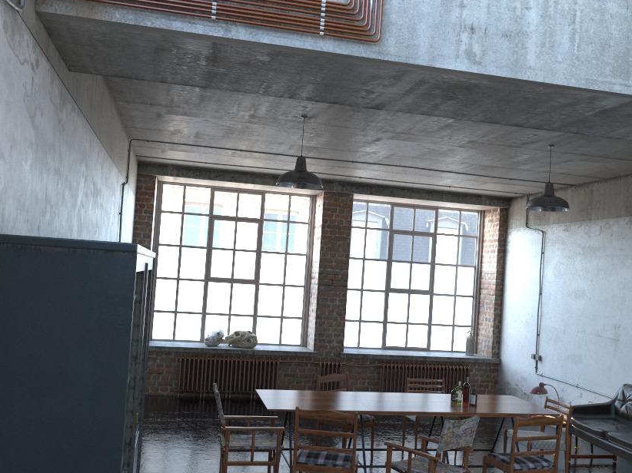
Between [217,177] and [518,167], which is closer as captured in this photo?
[518,167]

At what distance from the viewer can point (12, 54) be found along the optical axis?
10.1ft

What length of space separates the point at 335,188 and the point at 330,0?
848cm

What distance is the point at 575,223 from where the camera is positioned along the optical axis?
10.6m

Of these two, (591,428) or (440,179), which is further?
(440,179)

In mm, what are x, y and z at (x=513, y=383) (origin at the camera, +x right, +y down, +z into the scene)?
(3579, 2661, 12145)

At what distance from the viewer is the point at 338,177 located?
1179 cm

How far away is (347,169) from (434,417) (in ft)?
15.1

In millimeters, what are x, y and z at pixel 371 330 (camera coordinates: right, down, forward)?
(1081, 1824, 13135)

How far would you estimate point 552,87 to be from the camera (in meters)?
4.08

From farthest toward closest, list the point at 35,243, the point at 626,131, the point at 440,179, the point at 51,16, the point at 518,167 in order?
the point at 440,179
the point at 518,167
the point at 626,131
the point at 51,16
the point at 35,243

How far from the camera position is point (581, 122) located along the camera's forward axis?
4.85 metres

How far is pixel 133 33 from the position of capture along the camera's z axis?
12.1 ft

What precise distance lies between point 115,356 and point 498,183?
9154 mm

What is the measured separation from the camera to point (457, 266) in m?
13.5

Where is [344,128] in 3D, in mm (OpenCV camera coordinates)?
(332, -1235, 7826)

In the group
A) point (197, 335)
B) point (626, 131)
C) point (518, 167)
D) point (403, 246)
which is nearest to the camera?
point (626, 131)

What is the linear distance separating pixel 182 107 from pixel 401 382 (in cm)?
692

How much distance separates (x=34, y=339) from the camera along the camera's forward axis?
288 centimetres

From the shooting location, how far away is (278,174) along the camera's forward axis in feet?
39.1

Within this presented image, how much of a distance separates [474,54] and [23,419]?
2.97 m

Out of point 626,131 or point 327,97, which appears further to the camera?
point 626,131

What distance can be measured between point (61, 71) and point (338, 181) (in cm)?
820
